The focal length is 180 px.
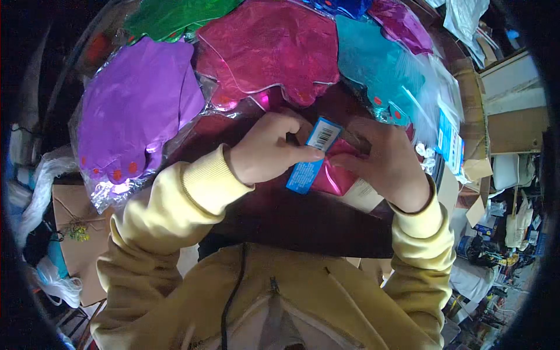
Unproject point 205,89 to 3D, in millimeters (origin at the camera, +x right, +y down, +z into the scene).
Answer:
(-107, -117, 215)

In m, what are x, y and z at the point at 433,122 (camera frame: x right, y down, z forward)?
(0.350, -0.116, 0.287)

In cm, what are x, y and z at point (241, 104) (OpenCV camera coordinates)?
(-5.8, -9.9, 24.2)

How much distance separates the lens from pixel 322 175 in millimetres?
228

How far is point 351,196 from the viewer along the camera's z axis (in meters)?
0.246

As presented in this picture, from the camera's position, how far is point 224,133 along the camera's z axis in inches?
9.48

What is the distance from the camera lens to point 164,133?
204mm

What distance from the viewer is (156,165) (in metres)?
0.210

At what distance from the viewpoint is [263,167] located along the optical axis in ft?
0.532

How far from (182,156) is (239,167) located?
12.4 centimetres

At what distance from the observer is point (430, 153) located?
30.5 cm

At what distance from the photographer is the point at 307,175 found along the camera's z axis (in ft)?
0.752

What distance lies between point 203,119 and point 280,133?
0.122 meters

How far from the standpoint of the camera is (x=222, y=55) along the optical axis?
20.6cm

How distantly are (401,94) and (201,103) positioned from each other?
349mm
